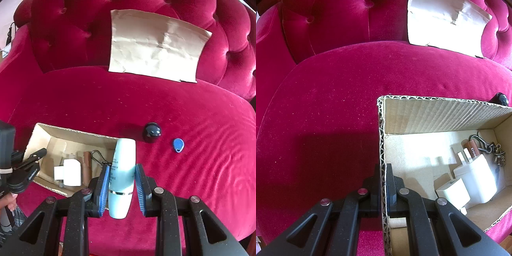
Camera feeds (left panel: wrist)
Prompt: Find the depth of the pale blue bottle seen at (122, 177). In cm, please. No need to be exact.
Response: Close to 11 cm.

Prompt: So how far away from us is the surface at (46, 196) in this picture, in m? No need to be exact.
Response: Estimated at 0.20 m.

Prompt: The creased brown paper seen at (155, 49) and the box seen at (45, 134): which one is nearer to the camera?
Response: Closer: the box

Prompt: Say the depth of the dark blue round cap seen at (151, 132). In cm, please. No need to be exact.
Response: I'd say 24 cm.

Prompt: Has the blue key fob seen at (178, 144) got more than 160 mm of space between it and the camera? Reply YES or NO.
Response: YES.

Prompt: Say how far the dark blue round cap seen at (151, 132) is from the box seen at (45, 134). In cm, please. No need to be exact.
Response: Roughly 25 cm in a straight line.

